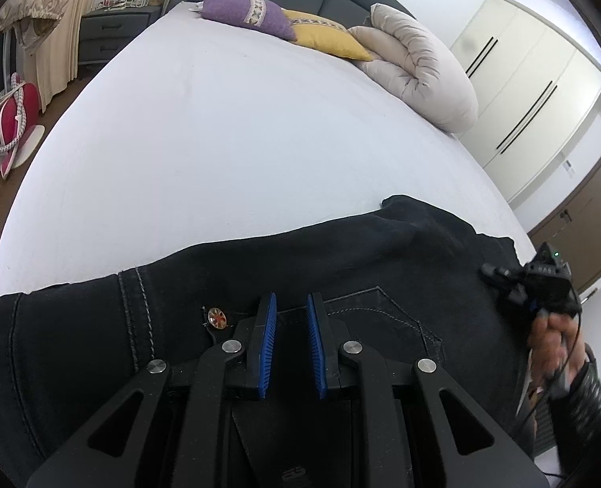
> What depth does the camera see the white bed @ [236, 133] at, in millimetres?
It's 232 mm away.
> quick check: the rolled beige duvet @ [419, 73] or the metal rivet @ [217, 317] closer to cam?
The metal rivet is closer.
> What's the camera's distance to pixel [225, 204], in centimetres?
Roughly 17.6 cm.
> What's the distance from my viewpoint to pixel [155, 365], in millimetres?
Its depth is about 65 mm.
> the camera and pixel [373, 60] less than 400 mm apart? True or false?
False
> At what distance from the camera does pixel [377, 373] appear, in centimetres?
Maybe 6.5 cm.
